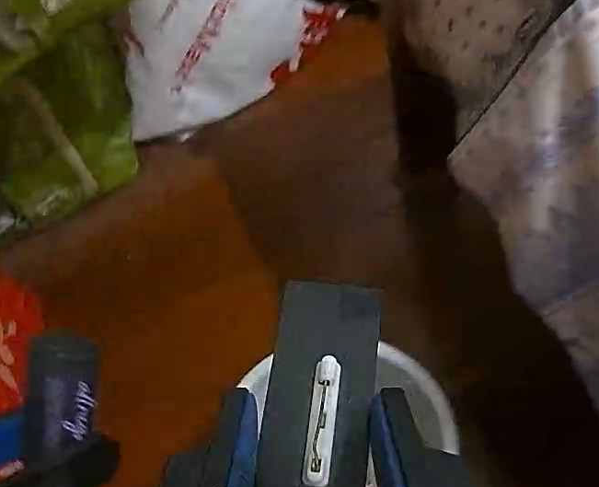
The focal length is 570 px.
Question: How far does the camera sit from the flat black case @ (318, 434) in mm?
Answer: The flat black case @ (318, 434) lies at roughly 120 millimetres from the camera.

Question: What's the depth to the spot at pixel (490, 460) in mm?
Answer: The spot at pixel (490, 460) is at a depth of 536 millimetres.

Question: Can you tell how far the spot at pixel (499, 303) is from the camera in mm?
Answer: Measured from the camera, the spot at pixel (499, 303) is 618 millimetres away.

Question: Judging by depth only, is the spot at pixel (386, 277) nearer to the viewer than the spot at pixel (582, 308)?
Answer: nope

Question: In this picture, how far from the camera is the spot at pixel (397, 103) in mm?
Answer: The depth of the spot at pixel (397, 103) is 605 millimetres.

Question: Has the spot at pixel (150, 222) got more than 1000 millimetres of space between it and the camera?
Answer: nope

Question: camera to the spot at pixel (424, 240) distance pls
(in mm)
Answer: From the viewpoint of this photo, the spot at pixel (424, 240) is 674 millimetres away.

